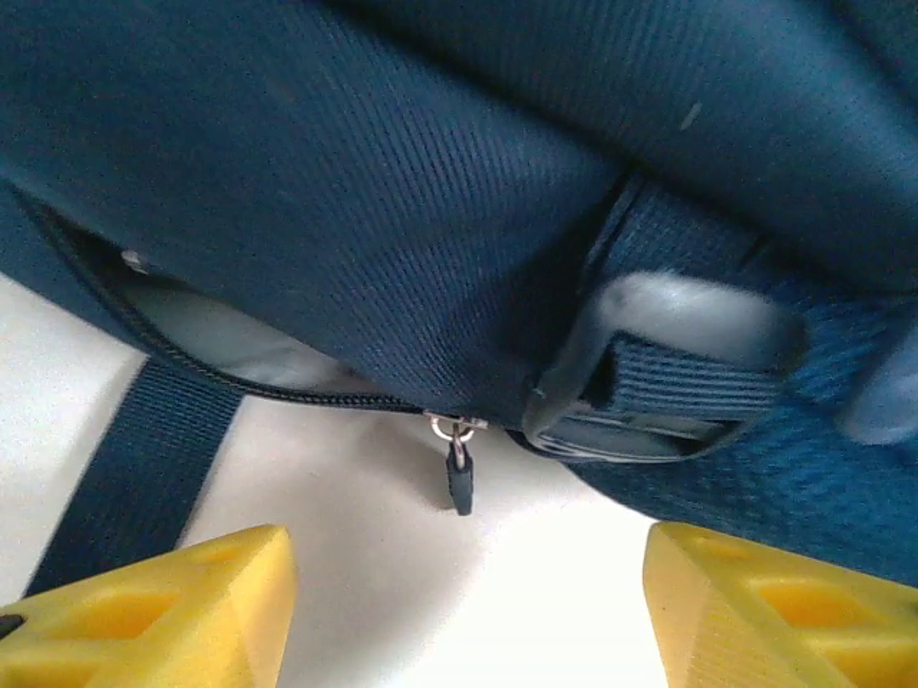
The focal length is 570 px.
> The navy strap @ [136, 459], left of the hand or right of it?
left
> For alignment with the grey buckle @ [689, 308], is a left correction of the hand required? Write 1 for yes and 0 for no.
0
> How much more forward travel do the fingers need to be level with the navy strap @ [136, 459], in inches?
1.3
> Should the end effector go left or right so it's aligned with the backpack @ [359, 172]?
left
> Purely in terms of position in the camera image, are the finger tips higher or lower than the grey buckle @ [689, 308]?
lower
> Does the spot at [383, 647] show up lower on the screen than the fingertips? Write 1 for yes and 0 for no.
1
